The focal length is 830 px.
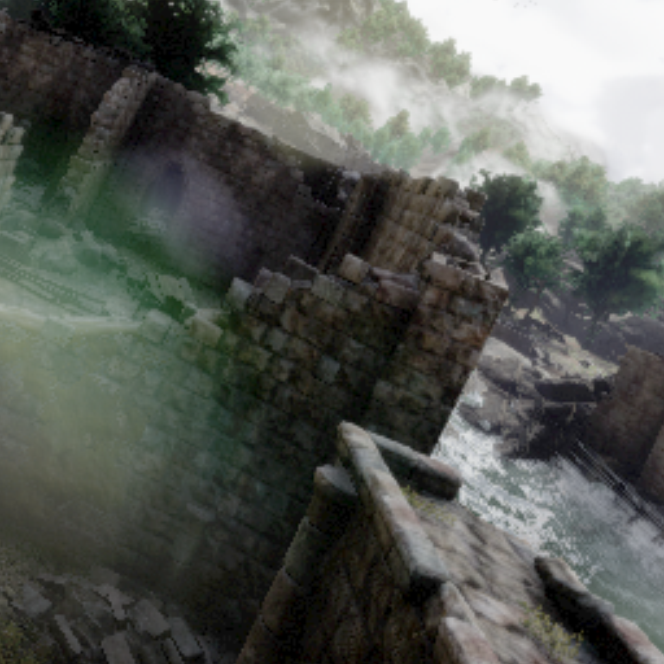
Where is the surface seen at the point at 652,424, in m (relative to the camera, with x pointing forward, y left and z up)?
(52.95, -18.39, -4.75)

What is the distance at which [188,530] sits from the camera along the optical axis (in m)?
15.1

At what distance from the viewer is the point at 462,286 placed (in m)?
14.3

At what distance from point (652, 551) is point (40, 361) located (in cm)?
3745

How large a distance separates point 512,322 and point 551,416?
23.4 meters

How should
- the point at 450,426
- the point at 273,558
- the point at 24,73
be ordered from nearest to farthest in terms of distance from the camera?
1. the point at 273,558
2. the point at 24,73
3. the point at 450,426

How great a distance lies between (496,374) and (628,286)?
96.4ft

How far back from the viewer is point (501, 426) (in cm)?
5474

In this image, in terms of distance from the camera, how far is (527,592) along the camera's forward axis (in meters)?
9.53

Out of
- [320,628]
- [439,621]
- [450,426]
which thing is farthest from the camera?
[450,426]

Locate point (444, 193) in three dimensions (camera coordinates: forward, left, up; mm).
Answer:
(16566, -2192, 2821)

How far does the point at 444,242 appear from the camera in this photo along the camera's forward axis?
15.6 metres

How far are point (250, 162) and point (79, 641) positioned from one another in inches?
901

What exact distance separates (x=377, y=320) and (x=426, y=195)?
4646 millimetres

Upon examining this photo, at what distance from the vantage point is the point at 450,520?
1056cm

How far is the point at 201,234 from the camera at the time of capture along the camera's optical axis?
3364 centimetres

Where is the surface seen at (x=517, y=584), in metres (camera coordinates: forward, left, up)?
(9.60, -1.85, -2.49)

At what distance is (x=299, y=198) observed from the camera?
33564mm

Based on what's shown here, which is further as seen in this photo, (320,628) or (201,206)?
(201,206)

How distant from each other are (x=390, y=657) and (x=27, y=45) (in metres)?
30.5

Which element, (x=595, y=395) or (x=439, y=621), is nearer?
(x=439, y=621)

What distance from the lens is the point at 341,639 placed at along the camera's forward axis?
8880 millimetres

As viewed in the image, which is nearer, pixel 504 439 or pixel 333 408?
pixel 333 408
